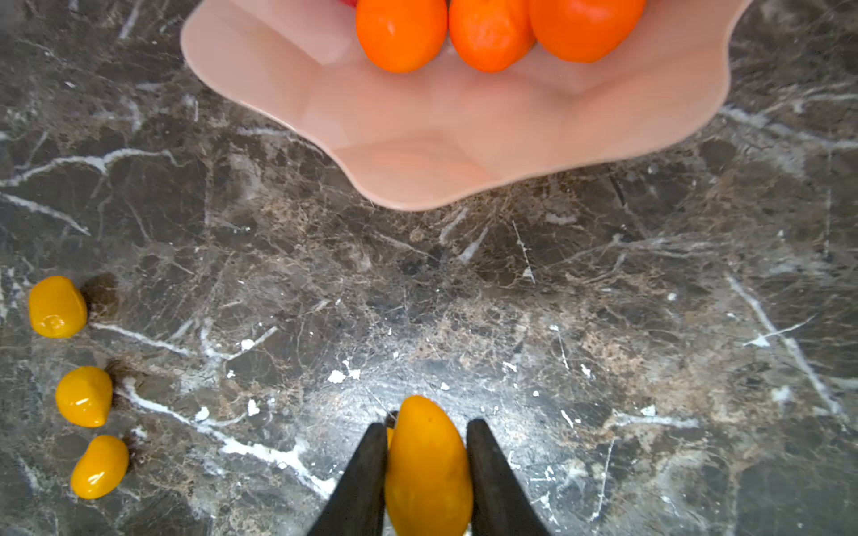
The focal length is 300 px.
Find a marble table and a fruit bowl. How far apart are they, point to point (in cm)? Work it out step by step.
Marble table: pixel (603, 302), depth: about 16.3 cm
Fruit bowl: pixel (440, 139), depth: about 14.2 cm
Difference in the image plane: about 11.6 cm
Depth difference = 16.3 - 14.2 = 2.1 cm
Total distance = sqrt(difference in the image plane^2 + depth difference^2) = sqrt(11.6^2 + 2.1^2) = 11.8 cm
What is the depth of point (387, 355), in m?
0.182
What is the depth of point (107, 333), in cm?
21.3
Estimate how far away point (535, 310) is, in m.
0.168
